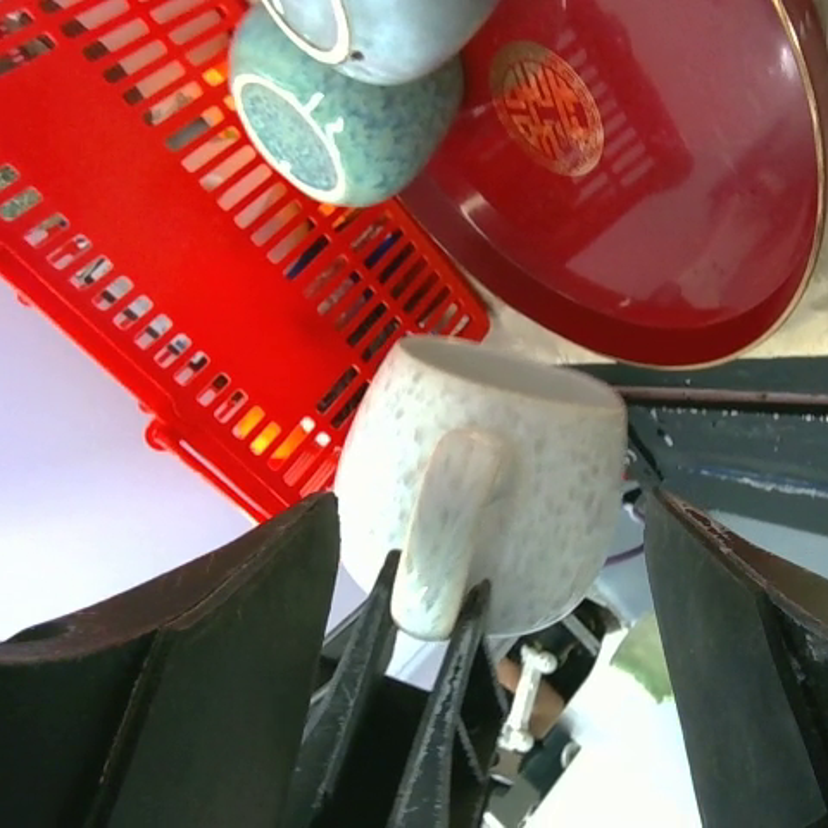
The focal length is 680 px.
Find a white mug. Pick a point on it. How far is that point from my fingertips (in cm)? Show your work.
Where the fingertips would meet: at (490, 506), depth ≈ 14.9 cm
White mug: at (480, 466), depth ≈ 16.1 cm
Forward = object depth − fingertip depth = 16.1 − 14.9 = 1.2 cm
Right of the fingertips ≈ -0.2 cm
Down from the fingertips ≈ -0.8 cm
Straight-line distance = √(forward² + right² + down²) = √(1.2² + (-0.2)² + (-0.8)²) = 1.5 cm
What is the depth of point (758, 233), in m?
0.295
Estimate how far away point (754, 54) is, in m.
0.235
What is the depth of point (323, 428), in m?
0.475
